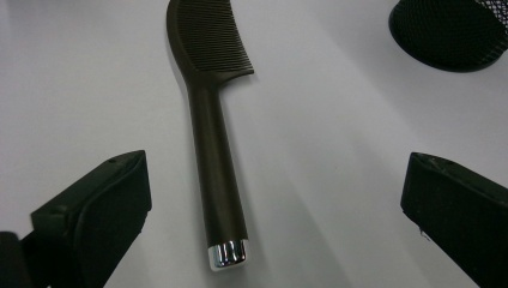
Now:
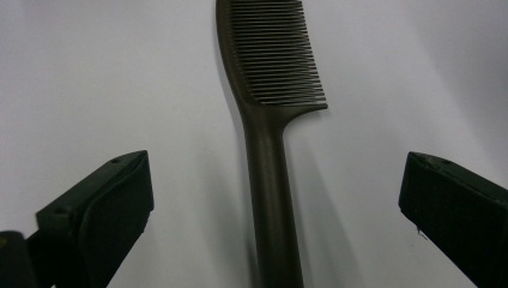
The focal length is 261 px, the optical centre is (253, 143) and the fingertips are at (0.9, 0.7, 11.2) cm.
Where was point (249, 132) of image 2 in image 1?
[192, 95]
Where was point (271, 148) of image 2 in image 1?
[208, 103]
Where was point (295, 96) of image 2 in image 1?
[227, 65]
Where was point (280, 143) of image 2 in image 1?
[216, 99]
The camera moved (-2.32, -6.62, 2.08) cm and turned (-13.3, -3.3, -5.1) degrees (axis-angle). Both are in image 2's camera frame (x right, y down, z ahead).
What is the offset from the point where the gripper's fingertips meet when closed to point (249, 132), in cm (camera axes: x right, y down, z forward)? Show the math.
Match in image 1: (192, 95)
Lens distortion: small
Corrected for the turn = (192, 95) rotated by (13.3, 3.3, 5.1) degrees = (211, 24)
Disparity in y = 24 - 132 = -108 px
Pixels from centre = 24 - 143 = -119 px
Depth = (focal length * move down - pixels from centre * move ahead) / disparity = (261 * (-6.62) - (-119) * 2.08) / (-108) = (-1727.82 - (-247.52)) / (-108) = -1480.3 / (-108) = 13.7 cm
Right of the camera = (x - centre x) * depth / focal length = (249 - 253) * 13.7 / 261 = -0.2 cm
Down from the camera = (y - centre y) * depth / focal length = (132 - 143) * 13.7 / 261 = -0.6 cm
Offset = (right, down, depth) - fingertips = (-0.2, -0.6, 13.7) - (0.9, 0.7, 11.2) = (-1.1, -1.3, 2.5) cm
Is that point where the fingertips would close? no
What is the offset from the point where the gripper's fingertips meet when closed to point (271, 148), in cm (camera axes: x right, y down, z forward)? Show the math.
Match in image 1: (208, 103)
Lens distortion: small
Corrected for the turn = (208, 103) rotated by (13.3, 3.3, 5.1) degrees = (228, 35)
Disparity in y = 35 - 148 = -113 px
Pixels from centre = 35 - 143 = -108 px
Depth = (focal length * move down - pixels from centre * move ahead) / disparity = (261 * (-6.62) - (-108) * 2.08) / (-113) = (-1727.82 - (-224.64)) / (-113) = -1503.18 / (-113) = 13.3 cm
Right of the camera = (x - centre x) * depth / focal length = (271 - 253) * 13.3 / 261 = 0.9 cm
Down from the camera = (y - centre y) * depth / focal length = (148 - 143) * 13.3 / 261 = 0.3 cm
Offset = (right, down, depth) - fingertips = (0.9, 0.3, 13.3) - (0.9, 0.7, 11.2) = (0.0, -0.4, 2.1) cm
Is that point where the fingertips would close? no
